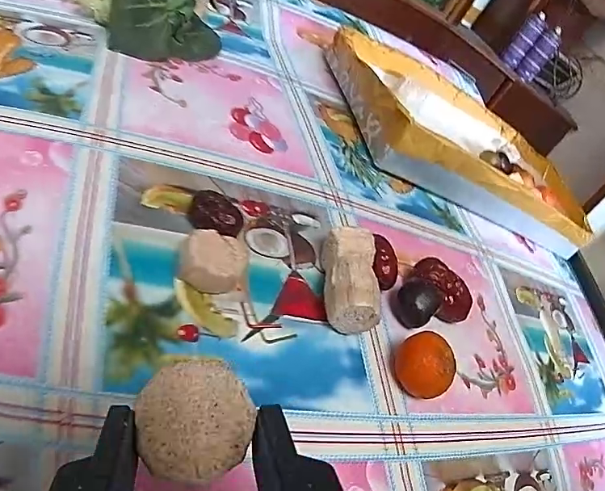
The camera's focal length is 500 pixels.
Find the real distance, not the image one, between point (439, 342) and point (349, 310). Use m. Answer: 0.050
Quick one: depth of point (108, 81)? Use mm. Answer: 280
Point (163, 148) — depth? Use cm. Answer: 26.0
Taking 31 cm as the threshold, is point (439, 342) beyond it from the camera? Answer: no
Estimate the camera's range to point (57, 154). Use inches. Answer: 8.6
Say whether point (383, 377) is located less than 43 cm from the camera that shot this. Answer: yes
